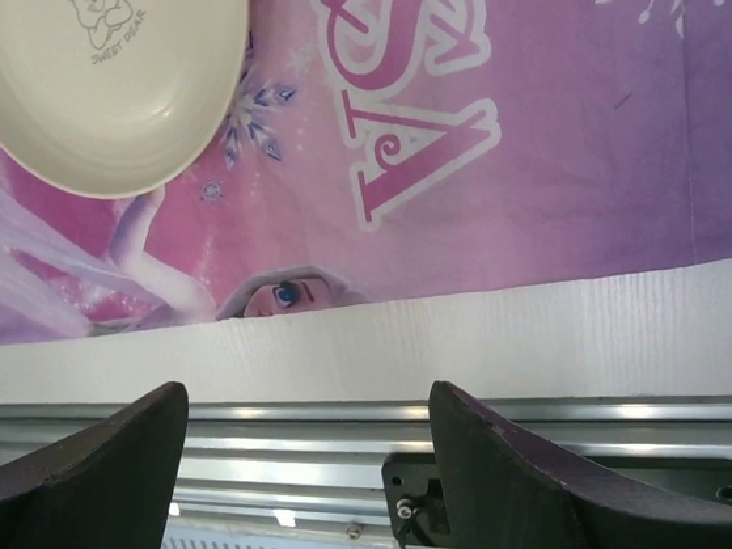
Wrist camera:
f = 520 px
If the plate @ (105, 93) were picked up and set down at the shiny metal rail @ (259, 463), it would have traveled across the image to the right.
the on-screen vertical direction for getting the plate @ (105, 93) to the shiny metal rail @ (259, 463) is down
